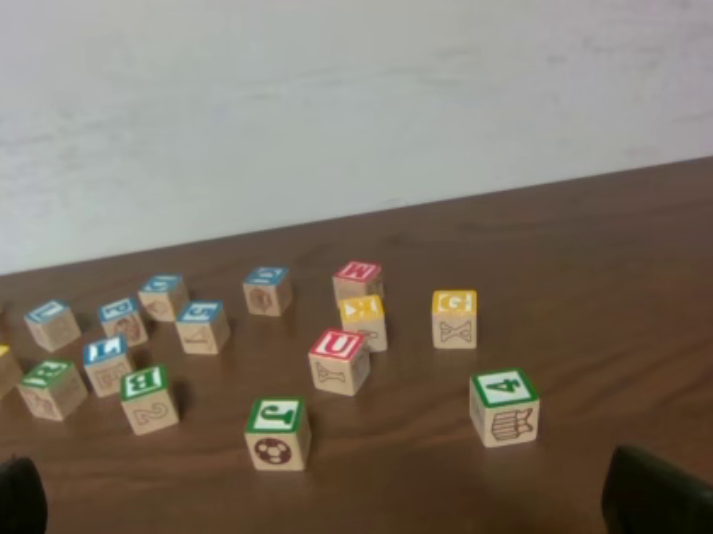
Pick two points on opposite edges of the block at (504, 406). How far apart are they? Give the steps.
Real span ≈ 4.1 cm
Edge pixels: (504, 371), (504, 444)
Span in pixels = 444 - 371 = 73 px
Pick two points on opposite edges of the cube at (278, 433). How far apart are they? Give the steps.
Real span ≈ 4.1 cm
Edge pixels: (278, 398), (278, 470)
Span in pixels = 470 - 398 = 72 px
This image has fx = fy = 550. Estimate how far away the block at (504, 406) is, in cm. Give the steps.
Depth = focal length · real span / span in pixels = 550 · 4.1 / 73 = 30.9 cm
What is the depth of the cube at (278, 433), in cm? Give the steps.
Depth = focal length · real span / span in pixels = 550 · 4.1 / 72 = 31.3 cm
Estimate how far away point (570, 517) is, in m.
0.268
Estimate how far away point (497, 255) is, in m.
0.497
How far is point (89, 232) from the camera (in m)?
0.615
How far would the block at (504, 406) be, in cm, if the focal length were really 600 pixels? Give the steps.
Depth = focal length · real span / span in pixels = 600 · 4.1 / 73 = 33.7 cm
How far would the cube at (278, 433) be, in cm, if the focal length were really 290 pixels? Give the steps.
Depth = focal length · real span / span in pixels = 290 · 4.1 / 72 = 16.5 cm
